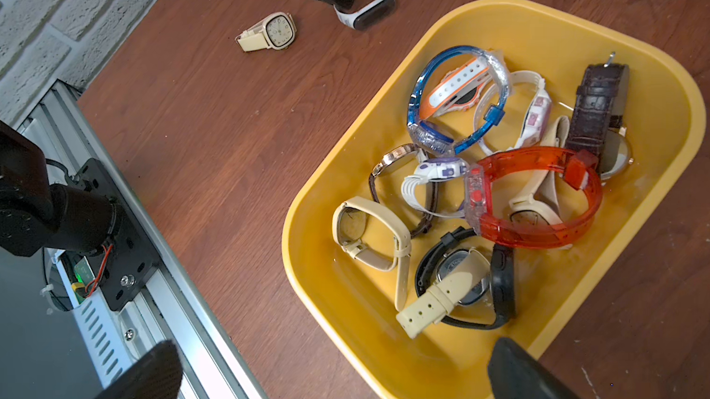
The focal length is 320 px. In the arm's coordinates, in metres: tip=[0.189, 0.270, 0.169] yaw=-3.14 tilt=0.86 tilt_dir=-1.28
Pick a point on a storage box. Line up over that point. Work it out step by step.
Storage box: pixel (485, 8)
Where the gripper would land: (406, 326)
Error right in the picture ≈ 0.077 m
Error up in the picture ≈ 0.199 m
Picture right, in the arm's axes = (cos(yaw), sin(yaw)) = (cos(-3.14), sin(-3.14)) = (-1.000, -0.002)
Picture up, in the arm's axes = (-sin(yaw), cos(yaw)) = (0.002, -1.000)
Move = error right * picture right + error up * picture up = 0.077 * (-1.000, -0.002) + 0.199 * (0.002, -1.000) = (-0.077, -0.199) m
New position = tip + move = (0.189, 0.270) + (-0.077, -0.199) = (0.112, 0.071) m
Length of the move = sqrt((-0.077)^2 + (-0.199)^2) = 0.213 m
Lined up already (within 0.02 m)? 0.213 >= 0.02, so no
